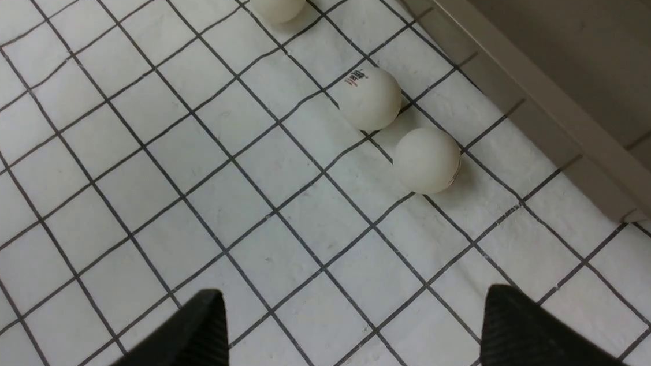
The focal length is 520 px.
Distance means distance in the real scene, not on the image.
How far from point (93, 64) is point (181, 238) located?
0.154m

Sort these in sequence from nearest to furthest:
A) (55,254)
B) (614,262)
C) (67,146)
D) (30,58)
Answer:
(614,262) < (55,254) < (67,146) < (30,58)

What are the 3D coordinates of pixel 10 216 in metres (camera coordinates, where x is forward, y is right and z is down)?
(0.346, -0.205, 0.022)

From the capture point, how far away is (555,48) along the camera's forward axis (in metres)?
0.353

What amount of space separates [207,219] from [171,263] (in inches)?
1.34

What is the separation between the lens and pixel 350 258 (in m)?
0.314

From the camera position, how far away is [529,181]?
0.322m

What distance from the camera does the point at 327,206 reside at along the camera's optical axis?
1.076ft

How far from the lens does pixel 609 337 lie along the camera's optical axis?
0.284 meters

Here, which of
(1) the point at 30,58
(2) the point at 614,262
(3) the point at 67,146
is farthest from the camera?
(1) the point at 30,58

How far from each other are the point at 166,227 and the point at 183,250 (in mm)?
20

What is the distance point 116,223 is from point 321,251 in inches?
5.22

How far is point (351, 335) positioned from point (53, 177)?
223 mm

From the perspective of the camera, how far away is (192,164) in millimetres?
348

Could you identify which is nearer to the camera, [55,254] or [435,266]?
[435,266]

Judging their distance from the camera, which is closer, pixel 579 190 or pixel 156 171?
pixel 579 190

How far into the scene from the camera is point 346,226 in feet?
1.057

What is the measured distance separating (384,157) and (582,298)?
0.141 meters

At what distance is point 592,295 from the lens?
29.3 cm

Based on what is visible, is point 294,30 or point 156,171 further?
point 294,30

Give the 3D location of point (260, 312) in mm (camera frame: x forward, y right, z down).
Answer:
(307, -38, 76)

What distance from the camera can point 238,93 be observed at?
365mm

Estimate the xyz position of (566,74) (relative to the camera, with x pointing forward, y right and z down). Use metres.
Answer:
(0.345, 0.159, -0.071)
